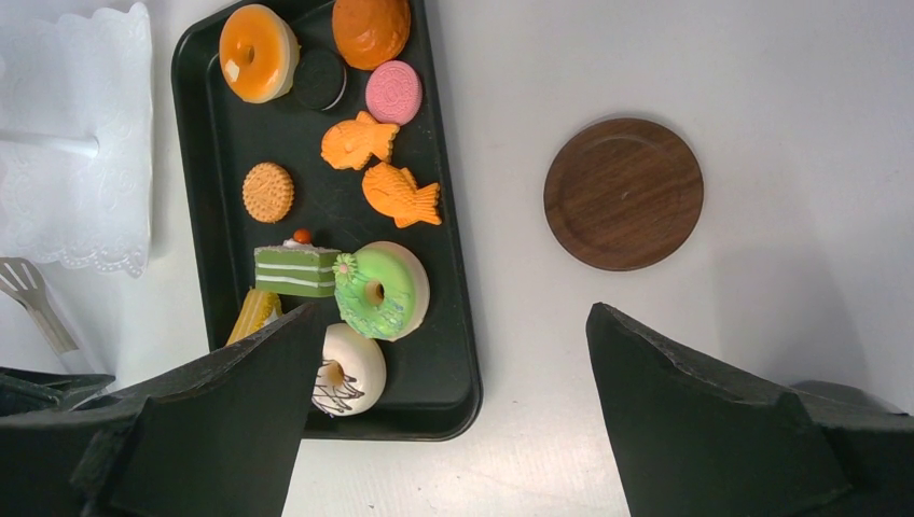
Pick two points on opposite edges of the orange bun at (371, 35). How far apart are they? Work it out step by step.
Actual span ~ 5.5 cm
Opposite edges: (333, 35), (410, 35)
Span in pixels = 410 - 333 = 77 px
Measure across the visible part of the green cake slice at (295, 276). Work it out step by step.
Actual span ~ 3.8 cm
Opposite edges: (293, 296), (299, 246)
Span in pixels = sqrt((299 - 293)**2 + (296 - 246)**2) = 50 px
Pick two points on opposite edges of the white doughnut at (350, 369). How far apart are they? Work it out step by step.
Actual span ~ 5.9 cm
Opposite edges: (343, 415), (360, 335)
Span in pixels = sqrt((360 - 343)**2 + (415 - 335)**2) = 82 px
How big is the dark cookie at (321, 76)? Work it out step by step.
Actual span ~ 4.5 cm
Opposite edges: (315, 110), (326, 50)
Span in pixels = sqrt((326 - 315)**2 + (110 - 50)**2) = 61 px
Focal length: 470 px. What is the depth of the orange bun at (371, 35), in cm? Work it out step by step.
Distance = focal length * actual span / span in pixels = 470 * 5.5 / 77 = 33.6 cm
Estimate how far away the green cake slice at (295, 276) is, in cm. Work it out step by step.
Distance = focal length * actual span / span in pixels = 470 * 3.8 / 50 = 35.7 cm
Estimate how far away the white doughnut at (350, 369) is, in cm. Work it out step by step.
Distance = focal length * actual span / span in pixels = 470 * 5.9 / 82 = 33.8 cm
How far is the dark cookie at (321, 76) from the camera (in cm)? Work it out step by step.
Distance = focal length * actual span / span in pixels = 470 * 4.5 / 61 = 34.7 cm
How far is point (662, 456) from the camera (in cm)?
9.5
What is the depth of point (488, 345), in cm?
31.8
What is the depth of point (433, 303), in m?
0.332
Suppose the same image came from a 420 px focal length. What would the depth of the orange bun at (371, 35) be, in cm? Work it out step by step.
Distance = focal length * actual span / span in pixels = 420 * 5.5 / 77 = 30.0 cm
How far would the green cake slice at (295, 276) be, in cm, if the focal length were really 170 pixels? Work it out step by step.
Distance = focal length * actual span / span in pixels = 170 * 3.8 / 50 = 12.9 cm
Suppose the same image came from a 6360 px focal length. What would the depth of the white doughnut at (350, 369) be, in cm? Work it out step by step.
Distance = focal length * actual span / span in pixels = 6360 * 5.9 / 82 = 457.6 cm
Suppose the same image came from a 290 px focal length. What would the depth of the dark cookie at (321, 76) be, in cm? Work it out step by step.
Distance = focal length * actual span / span in pixels = 290 * 4.5 / 61 = 21.4 cm
